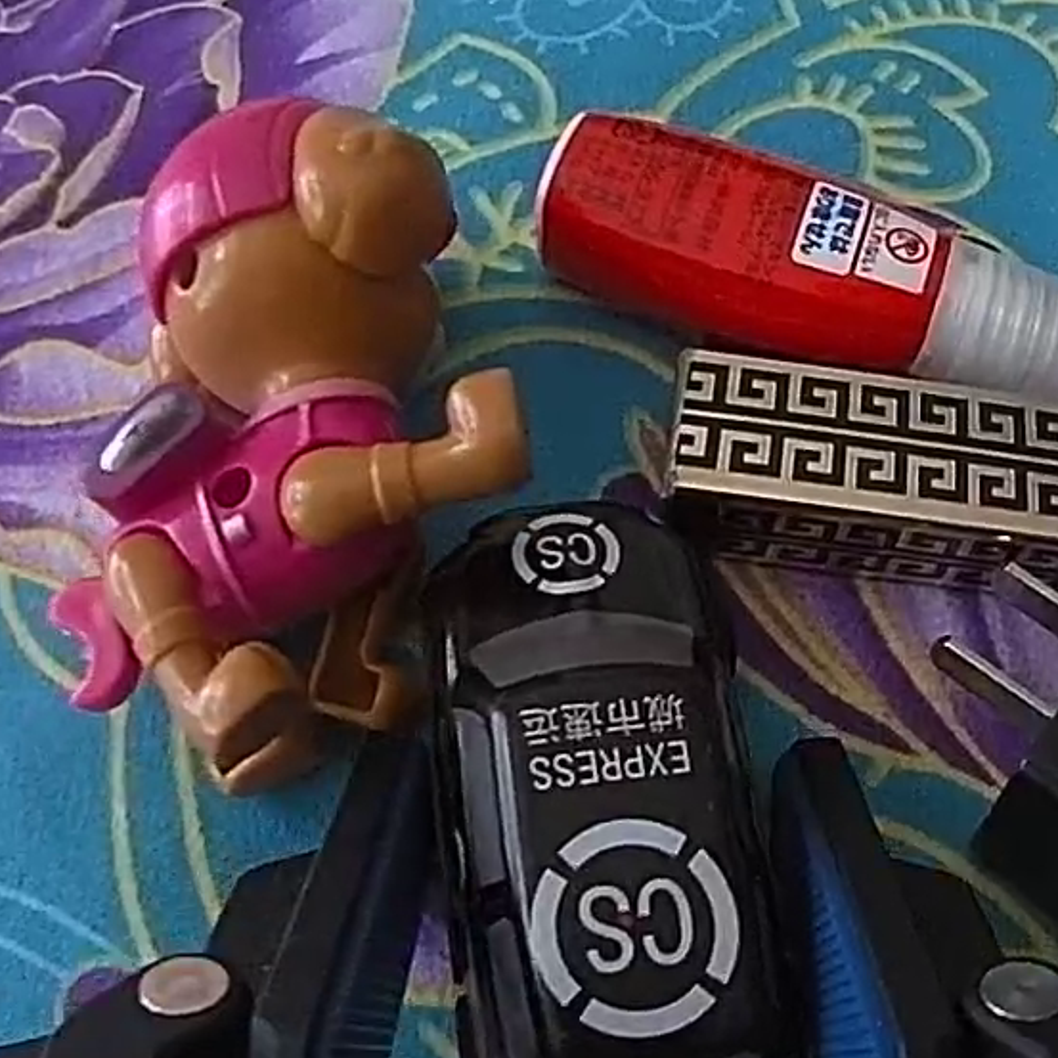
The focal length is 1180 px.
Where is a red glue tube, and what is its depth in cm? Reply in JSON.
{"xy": [754, 253], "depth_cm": 14.3}
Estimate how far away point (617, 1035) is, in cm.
9.2
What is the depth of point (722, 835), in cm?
10.1
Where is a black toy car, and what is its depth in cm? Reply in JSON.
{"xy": [617, 944], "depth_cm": 9.6}
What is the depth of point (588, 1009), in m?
0.093
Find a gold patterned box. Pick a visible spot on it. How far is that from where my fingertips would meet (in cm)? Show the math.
Where the fingertips would meet: at (588, 764), depth ≈ 13.1 cm
Gold patterned box: at (796, 460), depth ≈ 13.3 cm
Ahead = object depth - fingertip depth = 13.3 - 13.1 = 0.2 cm
Right of the fingertips ≈ 2.4 cm
Down from the fingertips ≈ -3.5 cm
Distance = √(ahead² + right² + down²) = √(0.2² + 2.4² + (-3.5)²) = 4.2 cm
